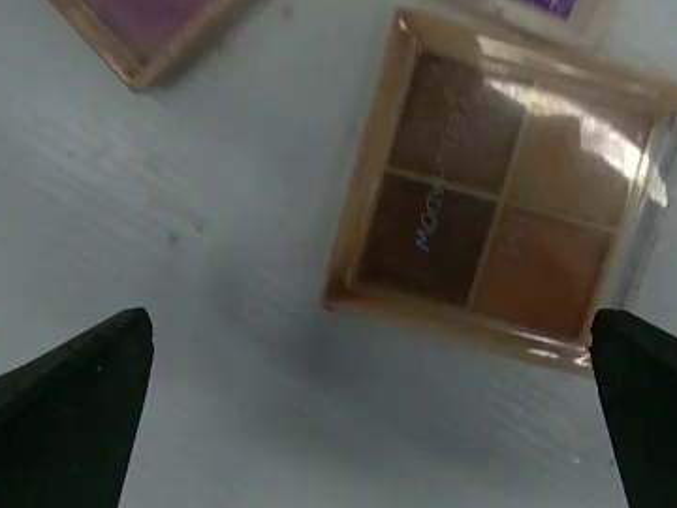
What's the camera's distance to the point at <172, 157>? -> 17.0cm
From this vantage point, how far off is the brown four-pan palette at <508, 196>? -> 16.2cm
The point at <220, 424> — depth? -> 18.5cm
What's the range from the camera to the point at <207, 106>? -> 16.6cm
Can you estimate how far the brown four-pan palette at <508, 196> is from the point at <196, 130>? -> 7.2cm
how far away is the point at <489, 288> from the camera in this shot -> 16.8cm
